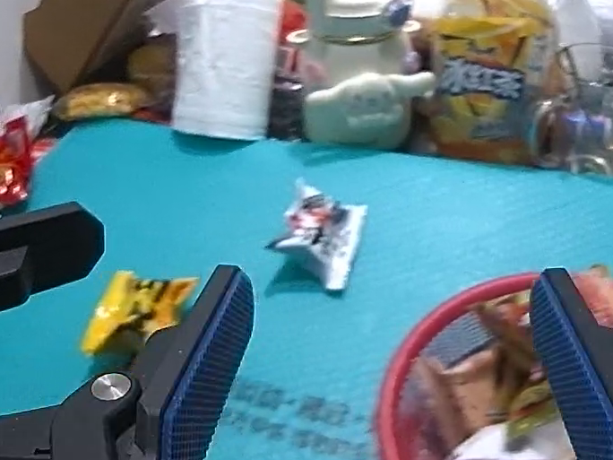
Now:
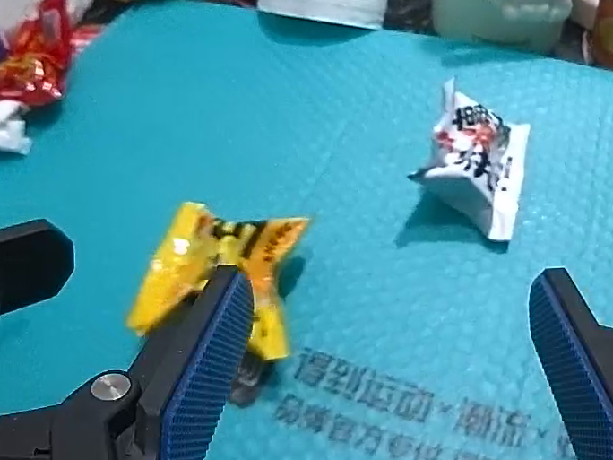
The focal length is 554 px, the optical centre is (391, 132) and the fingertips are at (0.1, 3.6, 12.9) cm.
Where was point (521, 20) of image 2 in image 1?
[362, 126]
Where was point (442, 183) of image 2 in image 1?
[292, 251]
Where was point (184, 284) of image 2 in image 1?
[115, 323]
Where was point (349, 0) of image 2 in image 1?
[234, 120]
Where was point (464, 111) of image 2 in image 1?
[310, 199]
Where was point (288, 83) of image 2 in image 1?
[191, 183]
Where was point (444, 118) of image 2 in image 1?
[295, 205]
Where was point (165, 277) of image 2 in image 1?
[104, 319]
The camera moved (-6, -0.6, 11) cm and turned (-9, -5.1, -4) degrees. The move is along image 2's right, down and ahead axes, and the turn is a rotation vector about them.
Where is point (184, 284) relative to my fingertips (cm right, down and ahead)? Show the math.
In image 1: (115, 323)
Lens distortion: too large to triangulate
Depth ≈ 20.7 cm
Right of the camera ≈ -8.4 cm
Down from the camera ≈ 6.2 cm
Offset = (right, down, depth) - fingertips = (-8.4, 6.2, 20.7) - (0.1, 3.6, 12.9) = (-8.5, 2.6, 7.8) cm
Between the fingers? no
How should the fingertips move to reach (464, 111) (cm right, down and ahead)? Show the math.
In image 1: (310, 199)
Lens distortion: small
Without the rotation = (310, 199) rotated by (9, 5.1, 4) degrees = (359, 107)
Shift in x = 359 - 464 = -105 px
Pixels from centre = 359 - 391 = -32 px
Depth = (focal length · move right - pixels from centre · move ahead) / shift = (554 · (-6) - (-32) · 11) / (-105) = (-3324 - (-352)) / (-105) = -2972 / (-105) = 28.3 cm
Right of the camera = (x - centre x) · depth / focal length = (464 - 391) · 28.3 / 554 = 3.7 cm
Down from the camera = (y - centre y) · depth / focal length = (111 - 132) · 28.3 / 554 = -1.1 cm
Offset = (right, down, depth) - fingertips = (3.7, -1.1, 28.3) - (0.1, 3.6, 12.9) = (3.6, -4.7, 15.4) cm
Between the fingers? no
